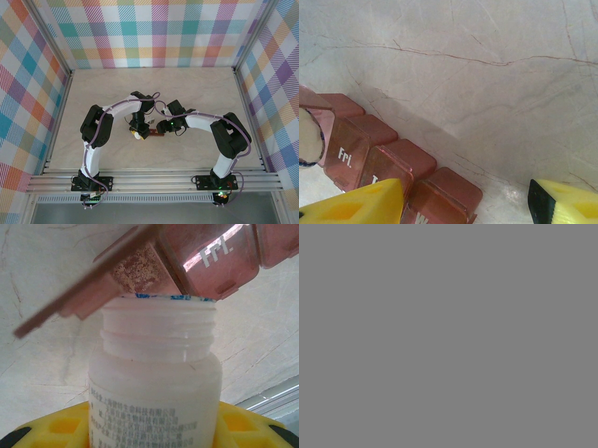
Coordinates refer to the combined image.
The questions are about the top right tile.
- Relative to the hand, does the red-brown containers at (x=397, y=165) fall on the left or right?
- From what I can see, left.
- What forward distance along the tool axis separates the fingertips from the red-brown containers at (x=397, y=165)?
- 8 millimetres from the fingertips.
